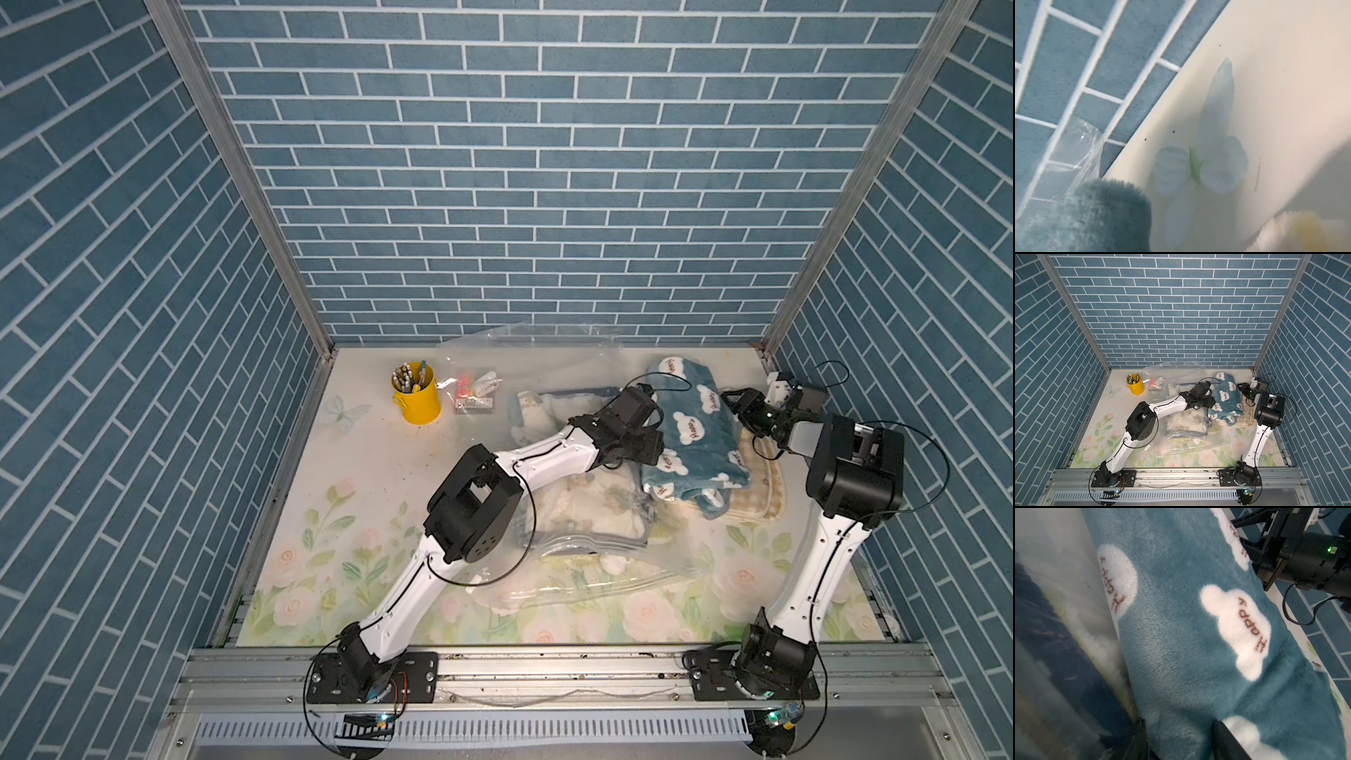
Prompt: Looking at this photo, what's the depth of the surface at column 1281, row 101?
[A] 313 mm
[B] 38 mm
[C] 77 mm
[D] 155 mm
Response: D

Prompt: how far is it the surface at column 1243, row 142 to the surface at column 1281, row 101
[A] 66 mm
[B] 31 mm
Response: B

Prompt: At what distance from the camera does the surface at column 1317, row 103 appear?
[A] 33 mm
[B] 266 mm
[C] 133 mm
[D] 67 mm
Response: C

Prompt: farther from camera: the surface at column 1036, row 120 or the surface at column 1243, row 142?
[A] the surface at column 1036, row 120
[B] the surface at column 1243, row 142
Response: A

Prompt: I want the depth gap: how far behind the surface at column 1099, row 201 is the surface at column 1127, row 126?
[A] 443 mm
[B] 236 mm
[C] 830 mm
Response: B

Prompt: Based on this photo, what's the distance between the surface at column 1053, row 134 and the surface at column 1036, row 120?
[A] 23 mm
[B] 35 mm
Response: A

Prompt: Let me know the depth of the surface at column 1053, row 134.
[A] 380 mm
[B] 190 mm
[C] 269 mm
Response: A

